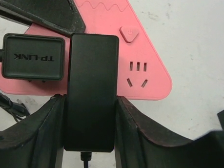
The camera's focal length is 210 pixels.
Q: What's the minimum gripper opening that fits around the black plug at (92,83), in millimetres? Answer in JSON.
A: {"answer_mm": 29}
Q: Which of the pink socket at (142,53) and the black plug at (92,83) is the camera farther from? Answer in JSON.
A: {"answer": "pink socket"}
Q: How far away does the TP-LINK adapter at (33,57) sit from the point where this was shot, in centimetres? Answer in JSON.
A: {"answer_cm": 12.3}
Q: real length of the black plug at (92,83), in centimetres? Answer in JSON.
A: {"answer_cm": 6.9}
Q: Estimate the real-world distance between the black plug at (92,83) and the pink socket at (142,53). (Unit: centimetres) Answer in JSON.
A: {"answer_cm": 7.6}
